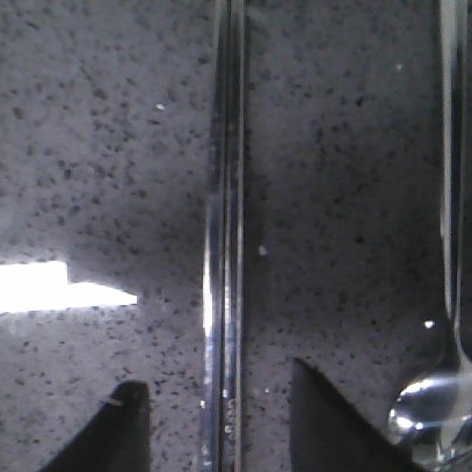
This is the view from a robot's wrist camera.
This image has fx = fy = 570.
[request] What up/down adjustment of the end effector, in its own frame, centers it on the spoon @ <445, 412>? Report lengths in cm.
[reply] Down by 4.0 cm.
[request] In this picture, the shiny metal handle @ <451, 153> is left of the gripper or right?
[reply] Right.
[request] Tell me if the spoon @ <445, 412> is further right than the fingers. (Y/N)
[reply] Y.
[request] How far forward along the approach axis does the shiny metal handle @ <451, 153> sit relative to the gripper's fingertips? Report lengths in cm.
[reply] 7.6 cm.
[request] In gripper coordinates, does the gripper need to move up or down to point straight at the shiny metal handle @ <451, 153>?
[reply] Up.
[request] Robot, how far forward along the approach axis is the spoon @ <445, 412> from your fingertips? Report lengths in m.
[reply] 0.062 m.
